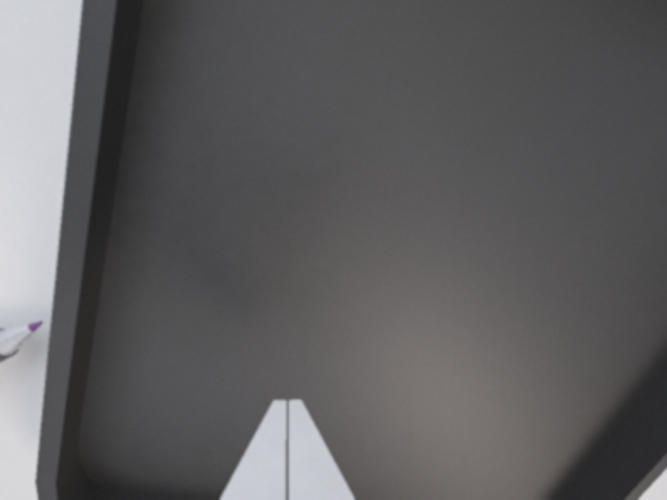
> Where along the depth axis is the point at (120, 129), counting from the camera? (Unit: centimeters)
Roughly 9.0 cm from the viewpoint.
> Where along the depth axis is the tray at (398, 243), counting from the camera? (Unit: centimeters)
12.0 cm or so.
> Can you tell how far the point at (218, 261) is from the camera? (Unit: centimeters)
Close to 11.1 cm.
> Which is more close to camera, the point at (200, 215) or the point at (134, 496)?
I'd say the point at (200, 215).
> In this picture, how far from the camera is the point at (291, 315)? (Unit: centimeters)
Roughly 12.3 cm.
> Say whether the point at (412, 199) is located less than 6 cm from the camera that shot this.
no
